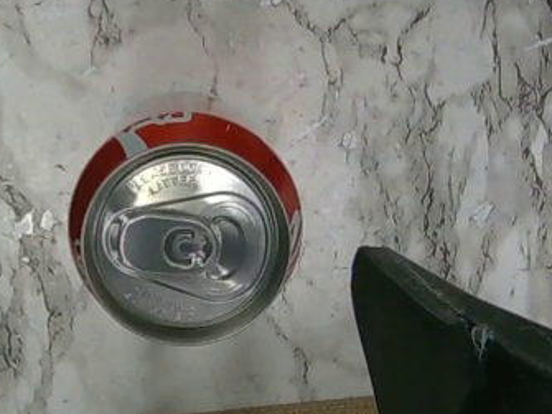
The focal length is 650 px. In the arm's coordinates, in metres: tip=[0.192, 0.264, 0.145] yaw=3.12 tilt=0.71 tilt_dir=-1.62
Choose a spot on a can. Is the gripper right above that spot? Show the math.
Can: at (187, 241)
Where the gripper would land: (160, 238)
Offset right in the picture ≈ 0.007 m
Offset up in the picture ≈ -0.001 m
Picture right, in the arm's axes = (cos(yaw), sin(yaw)) = (cos(3.12), sin(3.12)) = (-1.000, 0.022)
Picture up, in the arm's axes = (-sin(yaw), cos(yaw)) = (-0.022, -1.000)
Move = offset right × picture right + offset up × picture up = 0.007 × (-1.000, 0.022) + (-0.001) × (-0.022, -1.000) = (-0.007, 0.001) m
Goal = tip + move = (0.192, 0.264) + (-0.007, 0.001) = (0.185, 0.265) m
Length of the move = √((-0.007)² + 0.001²) = 0.007 m
Lined up (within 0.02 m)? 0.007 < 0.02, so yes
